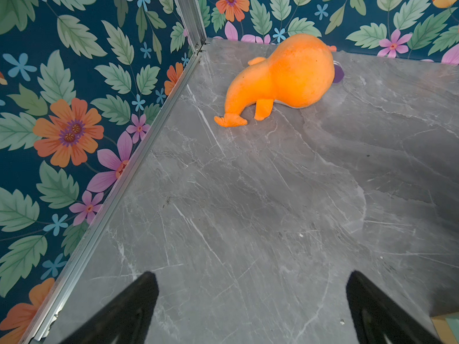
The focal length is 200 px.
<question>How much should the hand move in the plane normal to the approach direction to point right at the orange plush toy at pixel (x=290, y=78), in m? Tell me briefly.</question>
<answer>Move 0.058m right and 0.068m up.</answer>
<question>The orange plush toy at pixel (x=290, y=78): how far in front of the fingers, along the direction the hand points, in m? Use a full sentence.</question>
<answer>The forward offset of the orange plush toy at pixel (x=290, y=78) from the gripper's fingertips along the tool axis is 0.287m.</answer>
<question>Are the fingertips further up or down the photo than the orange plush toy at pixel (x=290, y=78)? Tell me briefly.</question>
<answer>The fingertips are further down in the photo.</answer>
